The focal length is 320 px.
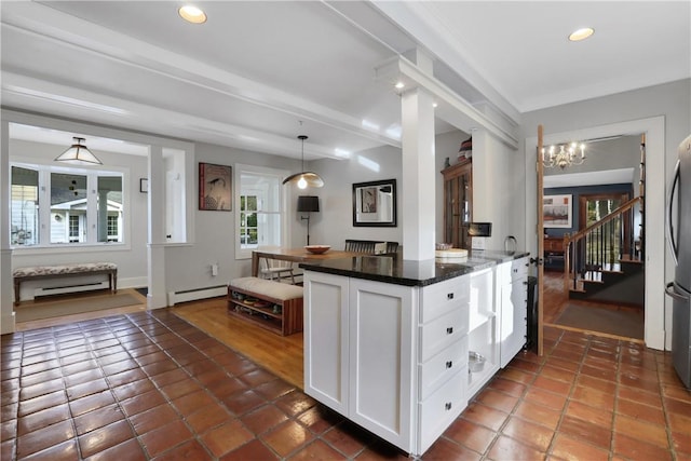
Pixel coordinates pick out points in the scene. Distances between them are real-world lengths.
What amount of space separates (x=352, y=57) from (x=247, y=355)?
262 centimetres

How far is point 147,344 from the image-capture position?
9.91 feet

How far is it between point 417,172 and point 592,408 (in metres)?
1.83

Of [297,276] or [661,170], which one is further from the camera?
[297,276]

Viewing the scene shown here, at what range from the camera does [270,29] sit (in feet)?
7.02

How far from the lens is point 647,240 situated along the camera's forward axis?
2943mm

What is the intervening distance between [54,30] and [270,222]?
422 centimetres

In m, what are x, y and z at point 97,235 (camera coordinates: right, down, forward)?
(-4.41, 0.10, 5.68)

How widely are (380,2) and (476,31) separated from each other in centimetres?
94

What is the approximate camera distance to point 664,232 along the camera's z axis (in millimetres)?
2840

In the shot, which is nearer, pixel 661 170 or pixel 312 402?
pixel 312 402

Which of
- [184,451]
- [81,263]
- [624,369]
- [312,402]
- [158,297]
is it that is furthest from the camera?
[81,263]

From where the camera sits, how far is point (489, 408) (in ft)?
6.53

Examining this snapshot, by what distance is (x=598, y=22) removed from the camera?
216cm

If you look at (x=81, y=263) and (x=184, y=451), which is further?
(x=81, y=263)

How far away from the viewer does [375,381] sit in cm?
162

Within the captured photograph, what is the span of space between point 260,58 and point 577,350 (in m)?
3.70

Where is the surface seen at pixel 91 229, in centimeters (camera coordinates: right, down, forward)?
(-447, -2, 560)

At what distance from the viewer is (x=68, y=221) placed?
546 cm

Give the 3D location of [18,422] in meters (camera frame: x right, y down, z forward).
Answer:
(-1.90, 1.12, 1.85)

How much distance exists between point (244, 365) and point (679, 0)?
3.87 m

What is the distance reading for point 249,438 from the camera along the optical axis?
1.72 m

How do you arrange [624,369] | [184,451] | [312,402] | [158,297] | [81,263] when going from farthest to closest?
[81,263], [158,297], [624,369], [312,402], [184,451]
